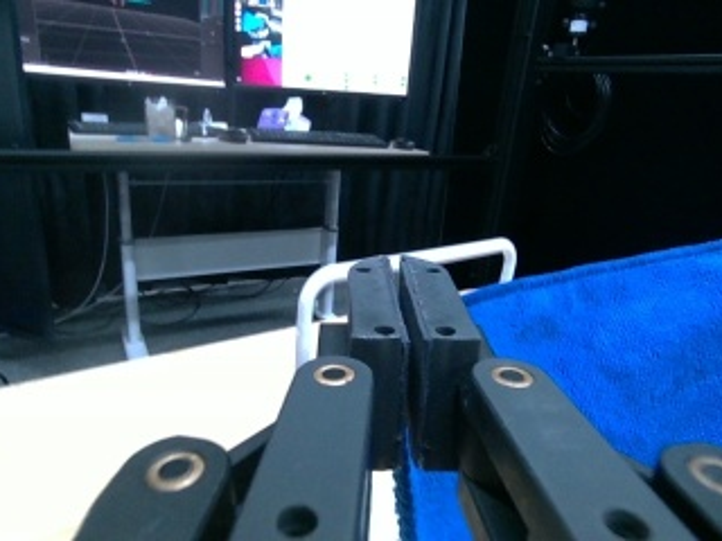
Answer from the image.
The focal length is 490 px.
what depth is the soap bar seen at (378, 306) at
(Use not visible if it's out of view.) not visible
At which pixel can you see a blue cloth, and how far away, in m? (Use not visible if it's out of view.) (659, 327), 0.22 m
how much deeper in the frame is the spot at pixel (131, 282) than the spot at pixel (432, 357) 1.49 m.
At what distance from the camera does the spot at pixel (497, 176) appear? 1.53 m.
